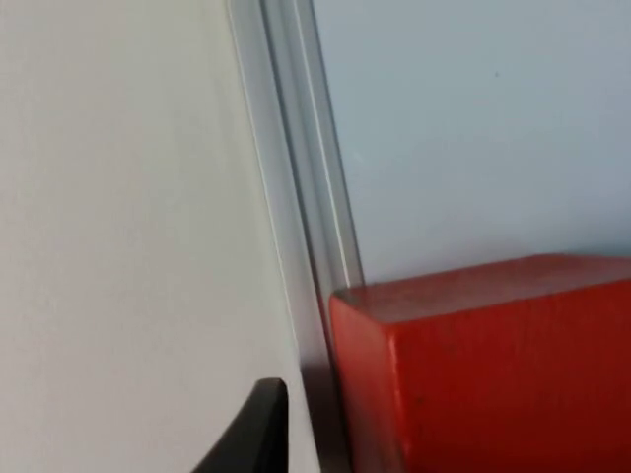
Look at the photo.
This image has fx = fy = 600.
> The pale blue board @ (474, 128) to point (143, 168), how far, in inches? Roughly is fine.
3
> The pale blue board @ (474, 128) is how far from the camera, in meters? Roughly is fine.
0.14
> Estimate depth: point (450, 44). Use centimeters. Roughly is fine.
14
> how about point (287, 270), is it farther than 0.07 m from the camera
Yes.
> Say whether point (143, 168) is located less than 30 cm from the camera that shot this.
Yes.
